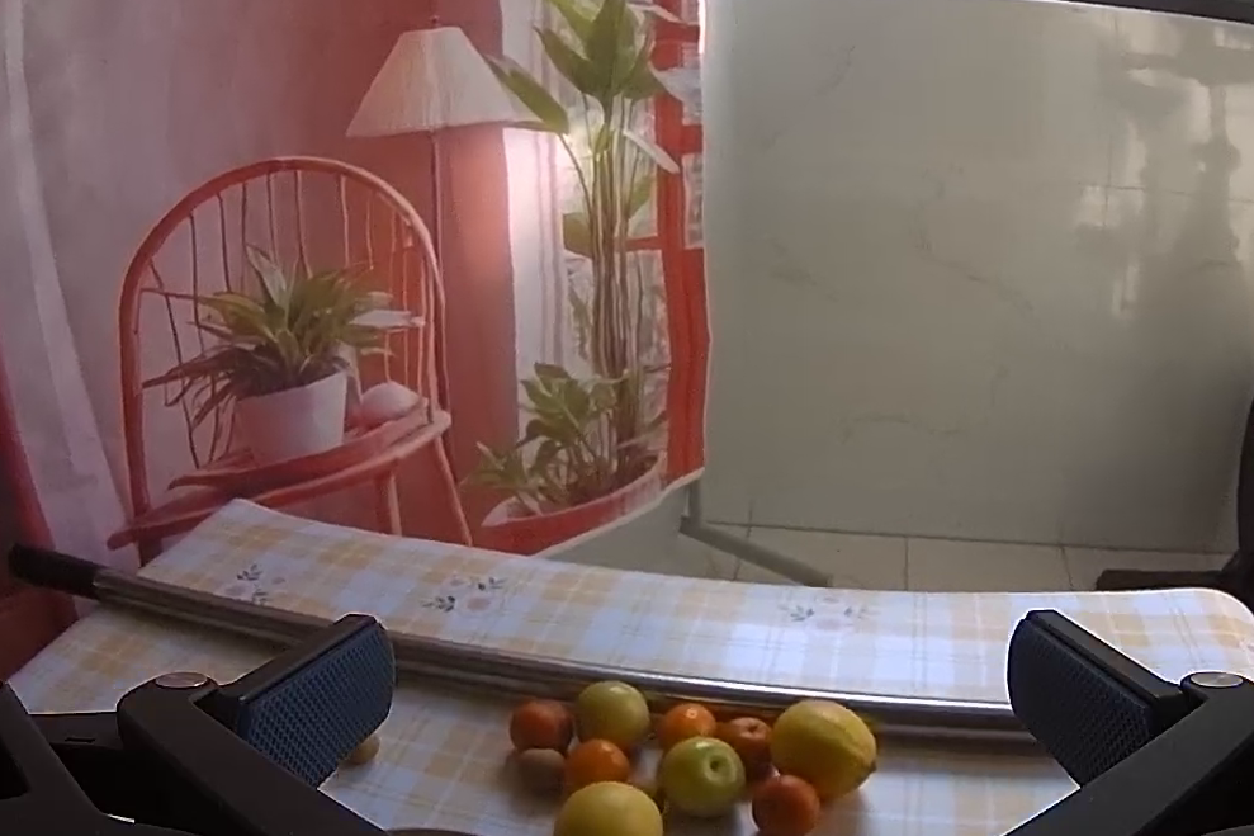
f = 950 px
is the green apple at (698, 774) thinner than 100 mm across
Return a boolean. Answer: true
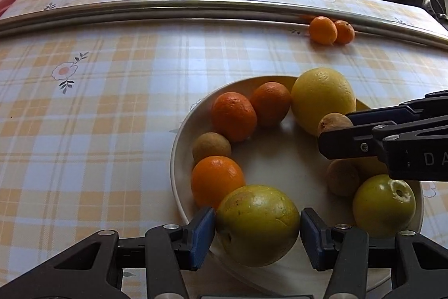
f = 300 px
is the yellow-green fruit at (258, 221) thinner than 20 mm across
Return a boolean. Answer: false
